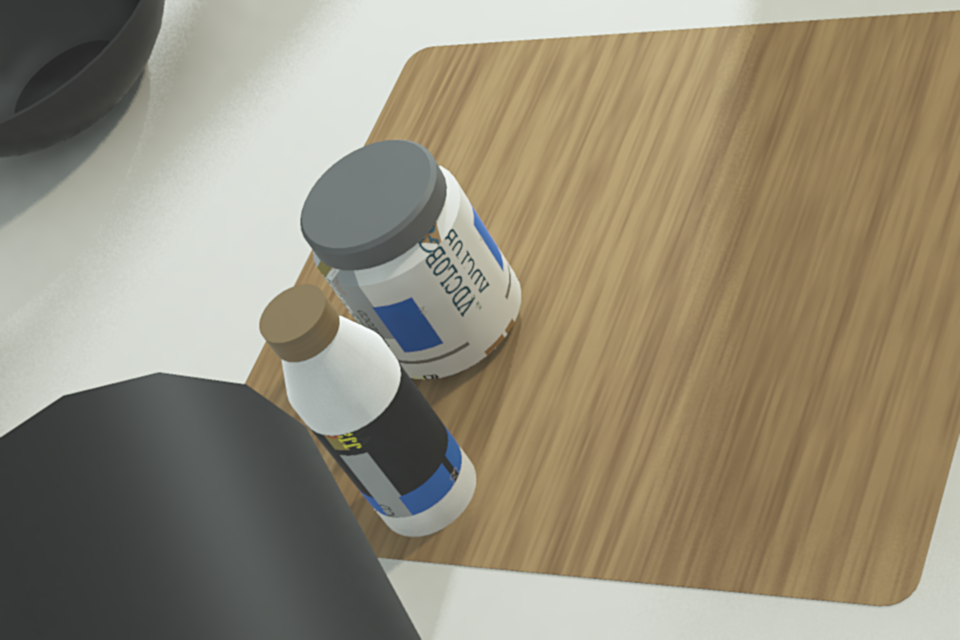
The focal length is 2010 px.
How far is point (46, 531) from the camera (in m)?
0.44
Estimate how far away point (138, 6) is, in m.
1.14
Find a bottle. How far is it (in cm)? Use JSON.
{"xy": [368, 413], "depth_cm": 81.8}
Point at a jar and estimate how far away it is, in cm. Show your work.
Location: (411, 257)
Endpoints: (342, 157), (478, 361)
Size in the image = √((478 - 342)² + (361 - 157)²) = 245 px
Physical size ≈ 11.1 cm
Distance = focal length × physical size / size in the image = 2010 × 11.1 / 245 = 91.1 cm
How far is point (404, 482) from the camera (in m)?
0.85
